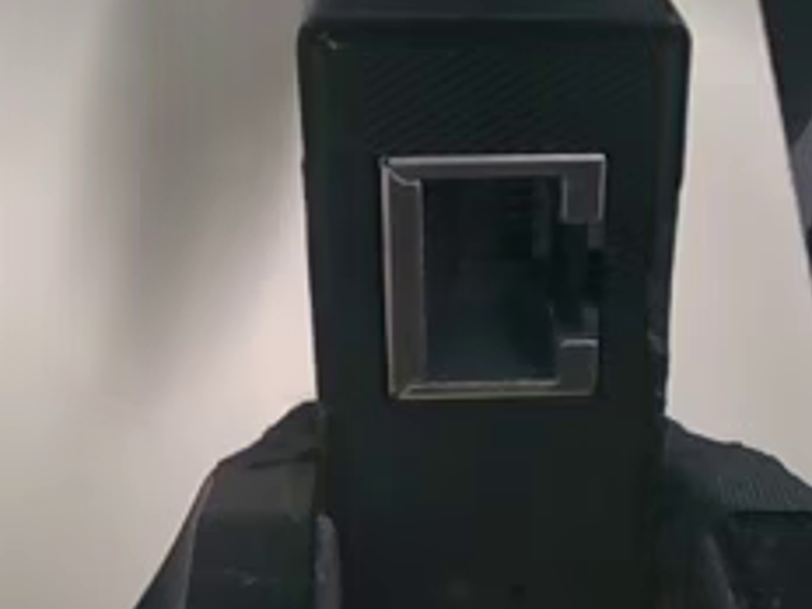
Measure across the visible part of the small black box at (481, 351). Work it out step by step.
Real size ≈ 2.0 cm
Endpoints: (316, 351), (663, 351)
Apparent size = 663 - 316 = 347 px
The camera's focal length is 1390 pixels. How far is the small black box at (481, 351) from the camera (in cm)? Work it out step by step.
Depth = focal length * real size / apparent size = 1390 * 2.0 / 347 = 8.0 cm
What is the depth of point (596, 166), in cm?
7.8
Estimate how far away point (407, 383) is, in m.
0.08
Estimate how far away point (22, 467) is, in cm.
20.3
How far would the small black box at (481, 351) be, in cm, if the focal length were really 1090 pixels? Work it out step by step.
Depth = focal length * real size / apparent size = 1090 * 2.0 / 347 = 6.3 cm
